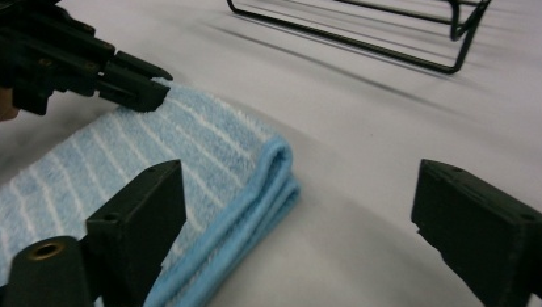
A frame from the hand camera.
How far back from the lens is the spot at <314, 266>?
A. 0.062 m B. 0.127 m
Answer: B. 0.127 m
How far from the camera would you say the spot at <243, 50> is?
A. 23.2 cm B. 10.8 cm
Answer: A. 23.2 cm
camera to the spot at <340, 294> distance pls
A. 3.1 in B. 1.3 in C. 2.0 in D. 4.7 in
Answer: D. 4.7 in
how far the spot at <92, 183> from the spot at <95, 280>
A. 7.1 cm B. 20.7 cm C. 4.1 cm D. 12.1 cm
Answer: D. 12.1 cm
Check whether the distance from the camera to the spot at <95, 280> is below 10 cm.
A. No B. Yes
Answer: B. Yes
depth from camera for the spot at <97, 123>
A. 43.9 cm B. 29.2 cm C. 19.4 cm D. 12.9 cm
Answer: C. 19.4 cm
